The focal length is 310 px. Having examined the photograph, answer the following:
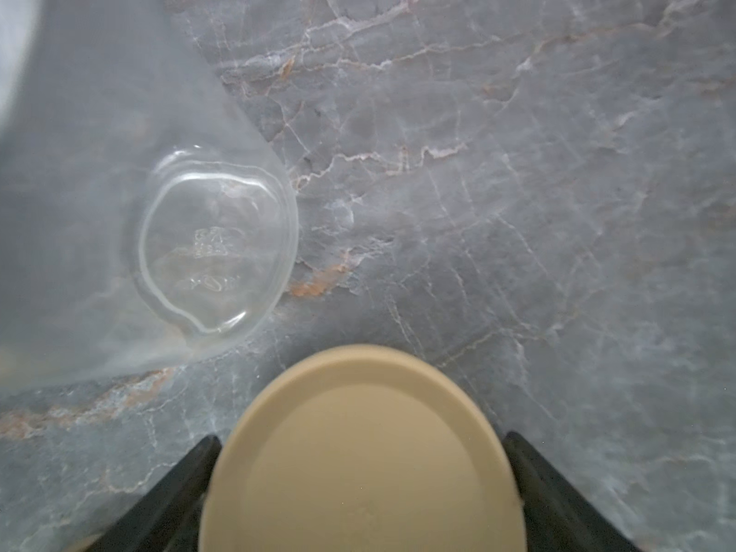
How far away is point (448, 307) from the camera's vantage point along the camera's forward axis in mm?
107

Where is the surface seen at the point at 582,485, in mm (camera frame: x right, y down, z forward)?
(64, 59, 95)

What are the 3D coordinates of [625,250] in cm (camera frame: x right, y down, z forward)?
(8.4, -0.8, 10.2)

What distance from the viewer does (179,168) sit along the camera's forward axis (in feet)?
0.429

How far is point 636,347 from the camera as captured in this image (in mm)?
98

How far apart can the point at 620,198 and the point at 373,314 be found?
90 mm

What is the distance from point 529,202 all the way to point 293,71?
10.7 cm

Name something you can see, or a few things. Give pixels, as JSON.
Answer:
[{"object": "empty clear jar", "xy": [214, 248]}, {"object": "round tan lid", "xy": [357, 482]}]

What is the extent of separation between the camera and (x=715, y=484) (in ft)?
0.296

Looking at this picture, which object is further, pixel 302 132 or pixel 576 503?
pixel 302 132

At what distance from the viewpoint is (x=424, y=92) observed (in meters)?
0.120

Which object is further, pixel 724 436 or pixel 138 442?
pixel 138 442

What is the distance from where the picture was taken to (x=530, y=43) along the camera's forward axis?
0.117m

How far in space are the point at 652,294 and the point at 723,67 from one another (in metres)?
0.077

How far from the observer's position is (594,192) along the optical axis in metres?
0.106

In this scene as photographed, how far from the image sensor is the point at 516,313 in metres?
0.104

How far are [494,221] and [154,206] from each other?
138mm
